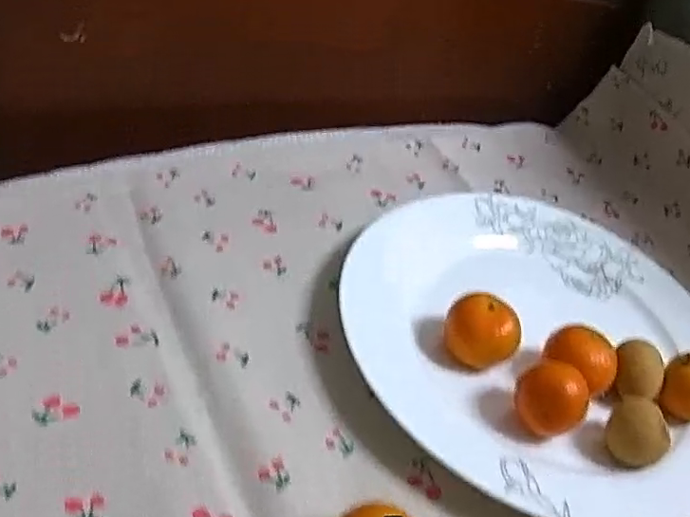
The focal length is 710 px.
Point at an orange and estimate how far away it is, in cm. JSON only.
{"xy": [480, 330], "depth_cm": 27.5}
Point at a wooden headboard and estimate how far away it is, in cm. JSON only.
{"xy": [127, 5], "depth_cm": 33.6}
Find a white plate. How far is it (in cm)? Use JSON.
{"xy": [549, 262], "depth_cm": 34.3}
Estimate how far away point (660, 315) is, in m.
0.32
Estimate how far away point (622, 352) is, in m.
0.28
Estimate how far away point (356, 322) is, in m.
0.28
